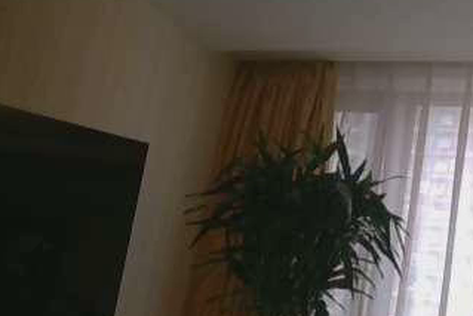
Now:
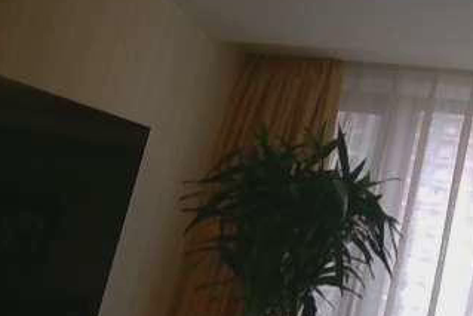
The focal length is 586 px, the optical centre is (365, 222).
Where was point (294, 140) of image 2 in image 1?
[293, 145]
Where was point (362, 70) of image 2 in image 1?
[356, 69]
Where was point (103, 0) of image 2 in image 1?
[91, 19]
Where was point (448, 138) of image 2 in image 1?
[446, 130]
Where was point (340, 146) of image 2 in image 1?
[339, 147]
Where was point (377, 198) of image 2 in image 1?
[380, 197]
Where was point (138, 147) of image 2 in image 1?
[138, 163]
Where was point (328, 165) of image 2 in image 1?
[329, 168]
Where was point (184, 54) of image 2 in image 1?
[177, 67]
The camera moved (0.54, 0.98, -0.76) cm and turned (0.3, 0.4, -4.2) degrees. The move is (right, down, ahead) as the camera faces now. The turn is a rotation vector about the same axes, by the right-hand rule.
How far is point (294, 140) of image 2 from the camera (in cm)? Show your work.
Match in image 1: (293, 145)
Lens distortion: small
Corrected for the turn = (293, 145) rotated by (-0.3, -0.4, 4.2) degrees = (295, 143)
Shift in y = 143 − 140 = 3 px, too small to triangulate
Depth by eye ≈ 265.3 cm
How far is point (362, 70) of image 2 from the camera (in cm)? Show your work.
Match in image 1: (356, 69)
Lens distortion: small
Corrected for the turn = (356, 69) rotated by (-0.3, -0.4, 4.2) degrees = (363, 72)
Shift in y = 72 − 70 = 2 px, too small to triangulate
Depth by eye ≈ 281.0 cm
